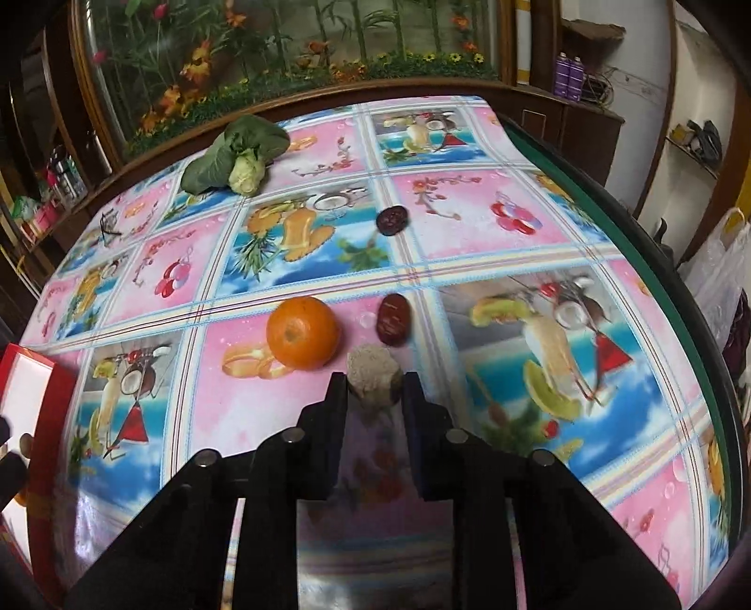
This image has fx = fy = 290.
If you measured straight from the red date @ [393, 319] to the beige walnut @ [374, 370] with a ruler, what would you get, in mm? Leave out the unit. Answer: 29
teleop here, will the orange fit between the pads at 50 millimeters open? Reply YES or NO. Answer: YES.
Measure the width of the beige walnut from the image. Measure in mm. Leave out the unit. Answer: 21
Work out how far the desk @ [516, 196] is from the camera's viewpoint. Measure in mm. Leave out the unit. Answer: 215
